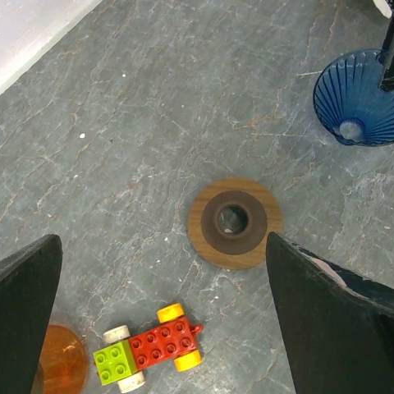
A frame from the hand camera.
Operator: Estimate the distance between the fingertips and the orange disc at column 60, row 364. In centimeters, please. Just the number.
Robot: 27.8
